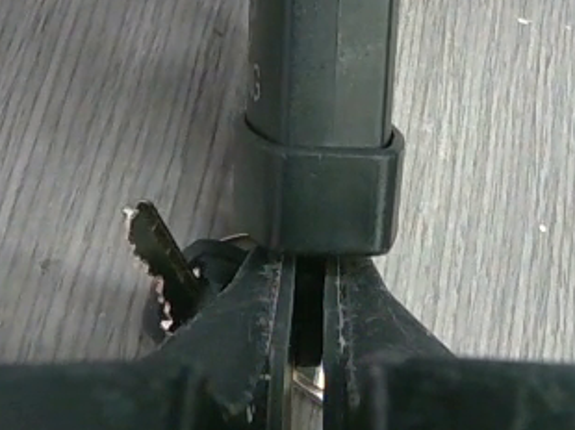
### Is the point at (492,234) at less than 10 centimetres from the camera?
No

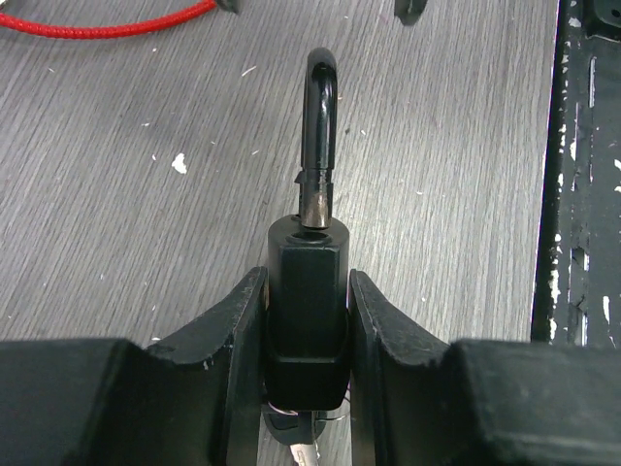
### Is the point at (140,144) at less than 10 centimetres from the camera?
No

